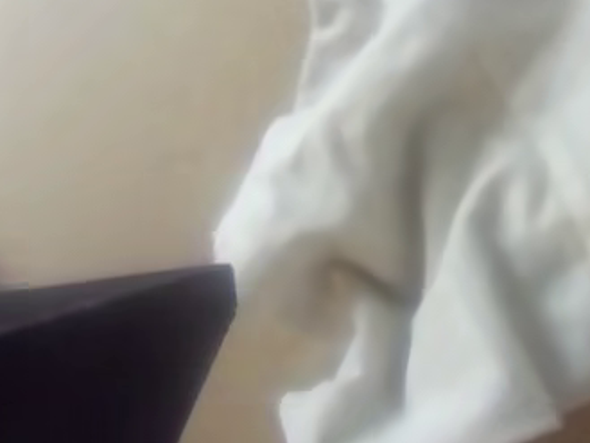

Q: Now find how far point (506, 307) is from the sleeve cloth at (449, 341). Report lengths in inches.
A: 0.8 inches.
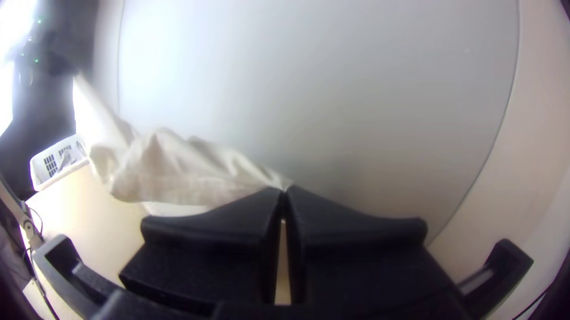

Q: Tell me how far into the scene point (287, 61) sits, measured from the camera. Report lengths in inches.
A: 22.9 inches.
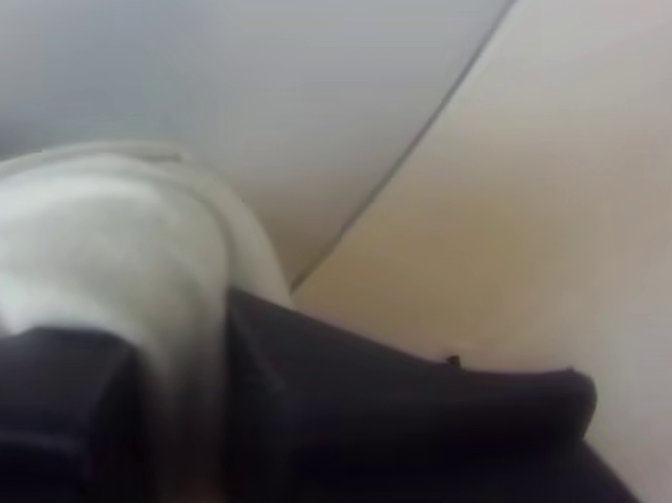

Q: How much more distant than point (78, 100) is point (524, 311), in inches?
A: 6.2 inches.
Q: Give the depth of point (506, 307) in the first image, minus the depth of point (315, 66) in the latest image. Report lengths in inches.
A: -10.7 inches.
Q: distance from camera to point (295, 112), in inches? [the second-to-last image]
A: 24.7 inches.
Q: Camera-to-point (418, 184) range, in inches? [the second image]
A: 22.9 inches.
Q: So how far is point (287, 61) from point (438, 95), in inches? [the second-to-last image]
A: 18.7 inches.
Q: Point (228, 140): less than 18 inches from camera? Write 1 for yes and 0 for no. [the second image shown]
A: 0
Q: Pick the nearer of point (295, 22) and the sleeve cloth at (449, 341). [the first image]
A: The sleeve cloth at (449, 341).
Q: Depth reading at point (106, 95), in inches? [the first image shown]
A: 9.9 inches.
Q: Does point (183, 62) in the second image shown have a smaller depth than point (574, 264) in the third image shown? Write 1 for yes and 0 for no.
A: 0
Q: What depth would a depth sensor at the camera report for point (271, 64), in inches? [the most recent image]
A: 17.1 inches.
